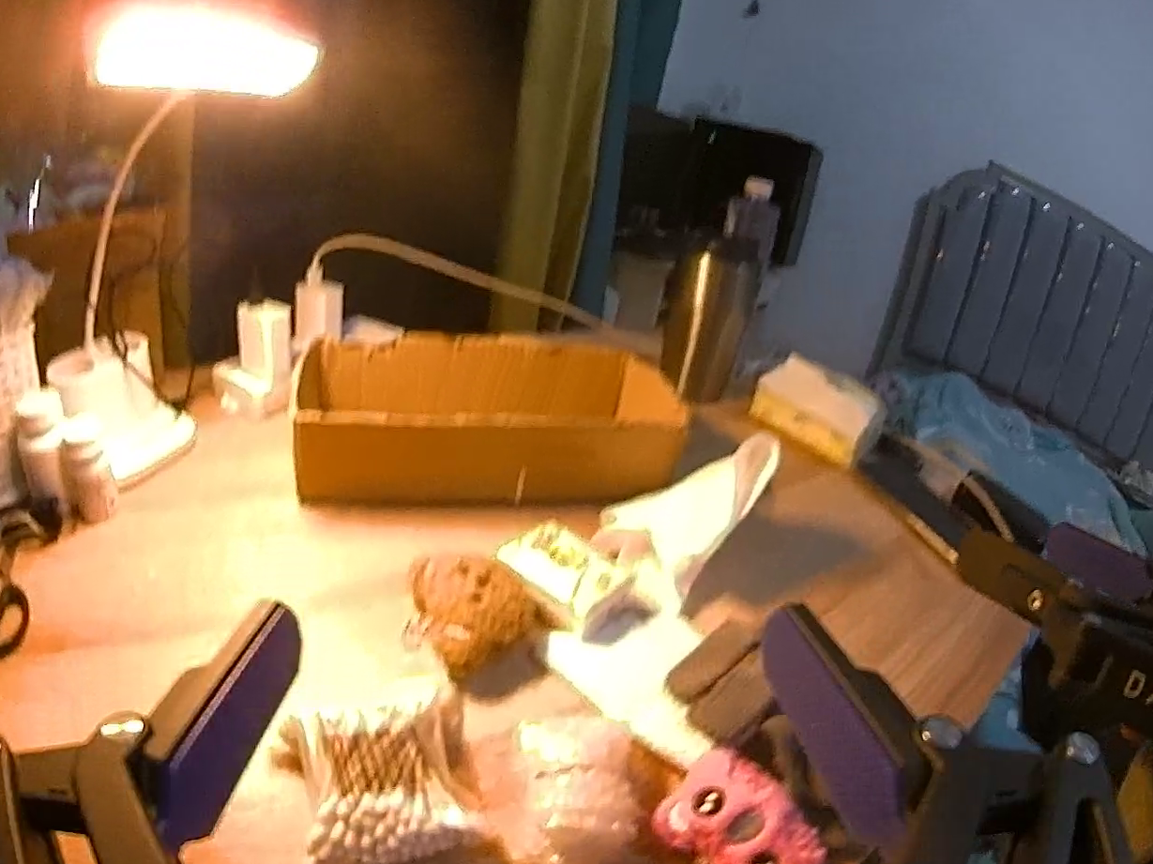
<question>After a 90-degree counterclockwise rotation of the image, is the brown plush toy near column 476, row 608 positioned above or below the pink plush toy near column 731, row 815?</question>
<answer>below</answer>
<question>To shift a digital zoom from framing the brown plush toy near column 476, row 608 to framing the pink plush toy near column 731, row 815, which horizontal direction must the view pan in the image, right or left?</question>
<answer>right</answer>
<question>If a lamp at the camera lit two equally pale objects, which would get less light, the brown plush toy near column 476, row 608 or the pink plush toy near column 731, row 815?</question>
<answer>the brown plush toy</answer>
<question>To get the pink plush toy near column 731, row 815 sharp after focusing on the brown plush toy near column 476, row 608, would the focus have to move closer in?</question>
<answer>yes</answer>
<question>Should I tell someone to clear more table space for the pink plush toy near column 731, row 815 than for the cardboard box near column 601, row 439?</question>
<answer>no</answer>
